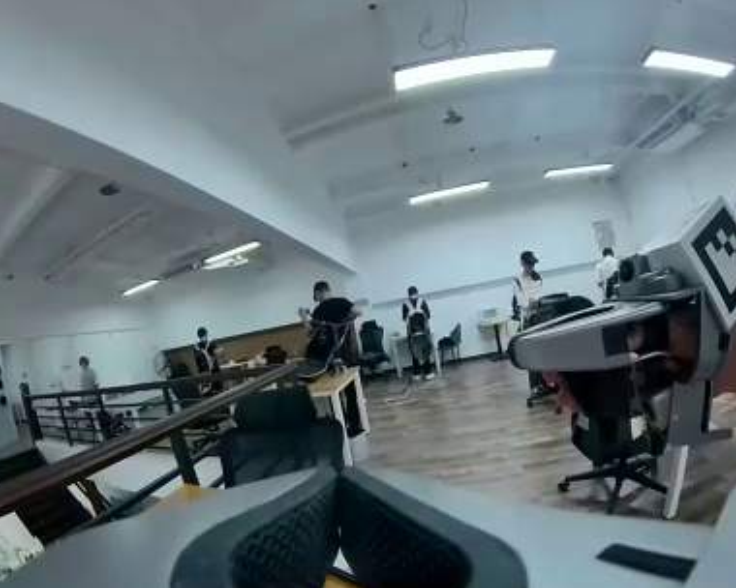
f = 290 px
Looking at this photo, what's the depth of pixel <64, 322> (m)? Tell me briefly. Estimated at 4.14 meters.
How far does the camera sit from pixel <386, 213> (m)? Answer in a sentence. That's 5.90 meters.
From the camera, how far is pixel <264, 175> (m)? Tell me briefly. About 2.51 meters.
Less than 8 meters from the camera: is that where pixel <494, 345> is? Yes
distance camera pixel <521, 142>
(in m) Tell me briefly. Roughly 4.53 meters from the viewpoint.
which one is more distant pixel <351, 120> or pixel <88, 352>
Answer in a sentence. Pixel <88, 352>, it's more distant.
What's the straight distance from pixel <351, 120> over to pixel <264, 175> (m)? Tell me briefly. Looks like 1.44 meters.
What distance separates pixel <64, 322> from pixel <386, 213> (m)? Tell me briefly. About 7.05 meters, straight-line.
